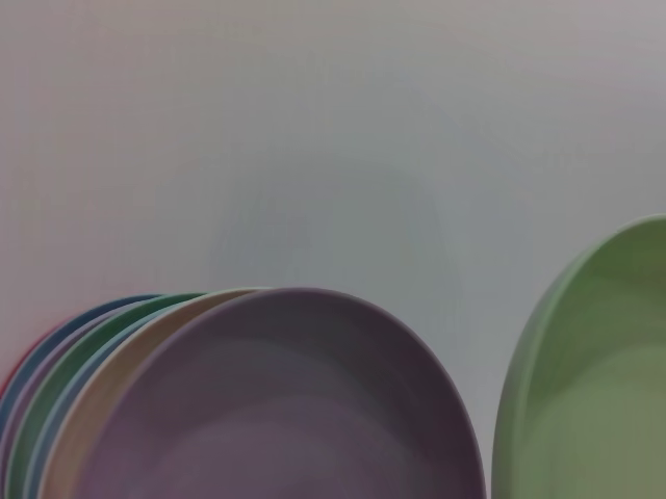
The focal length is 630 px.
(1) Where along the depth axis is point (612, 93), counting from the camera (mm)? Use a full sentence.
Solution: Point (612, 93) is at a depth of 598 millimetres.
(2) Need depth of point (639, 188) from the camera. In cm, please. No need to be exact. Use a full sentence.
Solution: Point (639, 188) sits 60 centimetres from the camera.
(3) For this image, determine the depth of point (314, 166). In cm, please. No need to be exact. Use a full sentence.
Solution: The distance from the camera to point (314, 166) is 49 centimetres.
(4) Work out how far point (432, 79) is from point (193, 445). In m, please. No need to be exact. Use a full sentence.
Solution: Point (193, 445) lies at a distance from point (432, 79) of about 0.37 metres.
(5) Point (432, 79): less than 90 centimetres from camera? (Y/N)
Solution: Y
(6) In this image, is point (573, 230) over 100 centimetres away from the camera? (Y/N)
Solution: N
